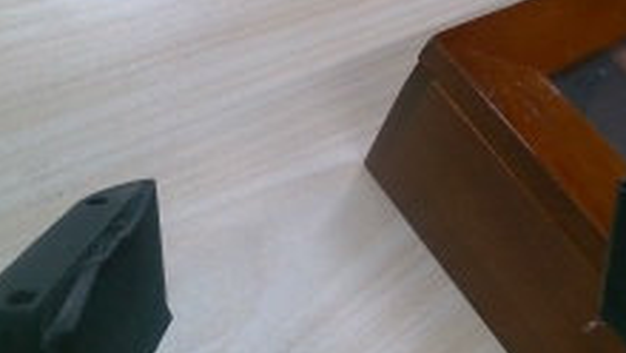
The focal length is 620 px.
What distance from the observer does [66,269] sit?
68 mm

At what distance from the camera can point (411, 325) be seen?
0.183 metres

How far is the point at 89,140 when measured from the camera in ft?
0.628

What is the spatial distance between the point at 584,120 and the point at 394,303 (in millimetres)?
75

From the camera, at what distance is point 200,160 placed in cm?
19.7

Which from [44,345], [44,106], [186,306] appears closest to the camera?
[44,345]

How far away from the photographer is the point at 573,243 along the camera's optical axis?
151 mm

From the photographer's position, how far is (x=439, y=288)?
0.628 ft

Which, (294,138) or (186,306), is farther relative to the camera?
(294,138)

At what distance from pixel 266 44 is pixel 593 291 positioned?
0.457 ft

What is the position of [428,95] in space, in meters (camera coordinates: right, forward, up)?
(0.032, 0.172, 0.023)

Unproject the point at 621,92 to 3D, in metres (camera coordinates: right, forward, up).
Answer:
(0.090, 0.178, 0.025)

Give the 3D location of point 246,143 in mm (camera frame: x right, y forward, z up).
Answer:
(-22, 204, 11)

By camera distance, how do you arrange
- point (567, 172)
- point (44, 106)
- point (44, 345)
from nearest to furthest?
1. point (44, 345)
2. point (567, 172)
3. point (44, 106)

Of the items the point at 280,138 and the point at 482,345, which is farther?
the point at 280,138

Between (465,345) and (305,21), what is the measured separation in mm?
133

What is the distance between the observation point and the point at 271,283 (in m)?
0.181

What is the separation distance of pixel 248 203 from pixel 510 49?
89mm

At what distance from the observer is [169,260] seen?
178 millimetres

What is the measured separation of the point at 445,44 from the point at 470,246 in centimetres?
5.9

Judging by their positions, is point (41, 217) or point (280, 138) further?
point (280, 138)

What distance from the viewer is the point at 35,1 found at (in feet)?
0.705

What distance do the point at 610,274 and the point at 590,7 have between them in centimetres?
12.1
